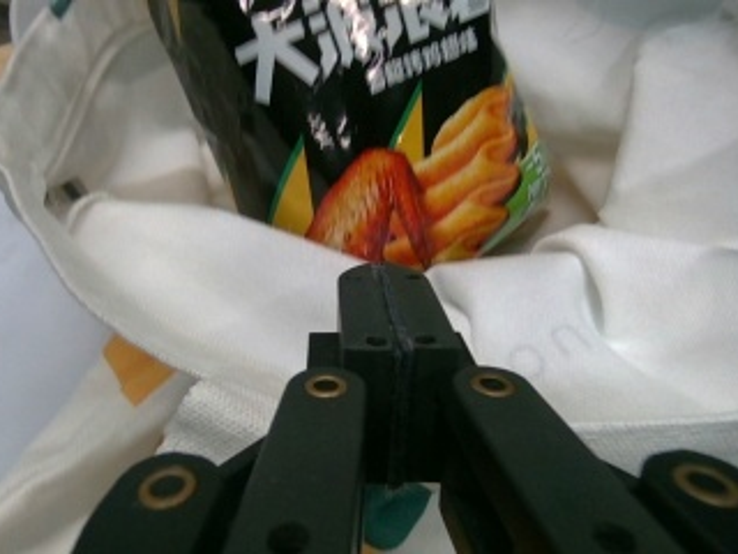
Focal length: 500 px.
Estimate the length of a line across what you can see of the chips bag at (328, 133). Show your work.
Physical size ≈ 12.2 cm
Edge pixels: (208, 133), (536, 133)
Apparent size = 536 - 208 = 328 px
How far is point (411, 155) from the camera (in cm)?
16.9
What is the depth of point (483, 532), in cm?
6.4
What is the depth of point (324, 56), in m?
0.15
